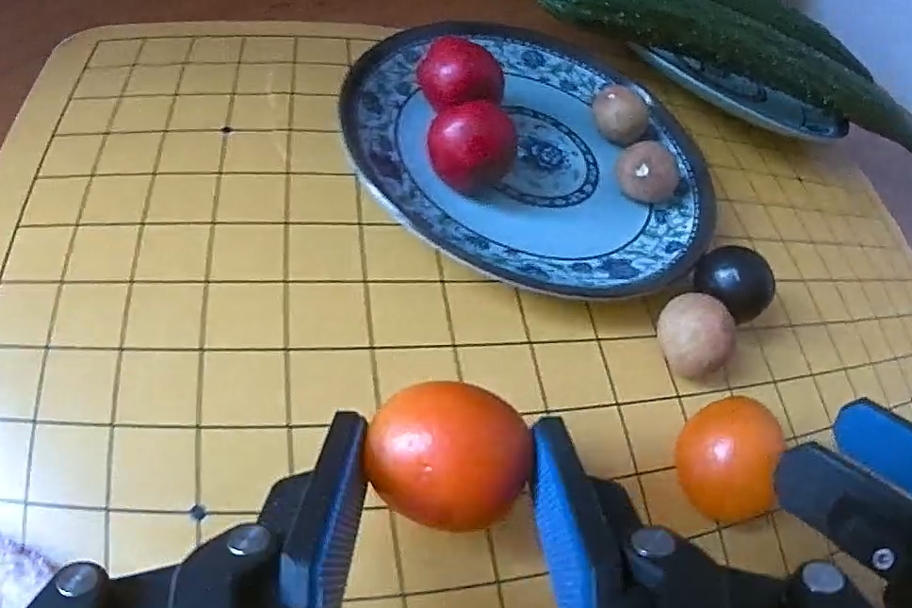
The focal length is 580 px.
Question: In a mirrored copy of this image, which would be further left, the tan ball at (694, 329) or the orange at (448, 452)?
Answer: the tan ball

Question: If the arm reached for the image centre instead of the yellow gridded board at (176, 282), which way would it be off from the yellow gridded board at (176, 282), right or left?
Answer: right

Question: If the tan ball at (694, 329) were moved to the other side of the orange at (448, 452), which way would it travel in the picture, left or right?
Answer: left

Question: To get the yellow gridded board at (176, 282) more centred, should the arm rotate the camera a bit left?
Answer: yes

